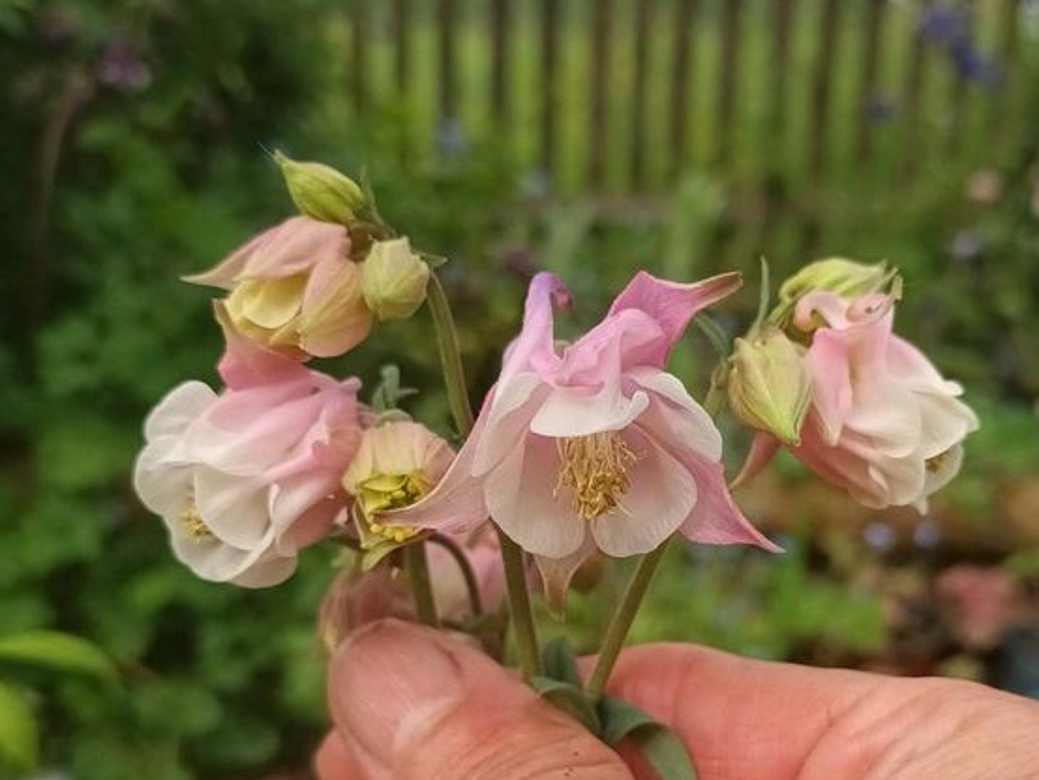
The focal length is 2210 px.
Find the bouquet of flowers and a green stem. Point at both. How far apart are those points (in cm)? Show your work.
Bouquet of flowers: at (524, 443), depth ≈ 32.8 cm
Green stem: at (466, 428), depth ≈ 34.4 cm
Offset across the image ≈ 1.1 cm
Depth offset = 34.4 - 32.8 = 1.6 cm
Distance = √(offset across the image² + depth offset²) = √(1.1² + 1.6²) = 1.9 cm
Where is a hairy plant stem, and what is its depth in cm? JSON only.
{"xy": [432, 621], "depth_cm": 36.1}
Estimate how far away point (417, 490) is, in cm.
33.2
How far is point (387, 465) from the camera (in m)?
0.33
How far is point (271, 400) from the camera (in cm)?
34.1
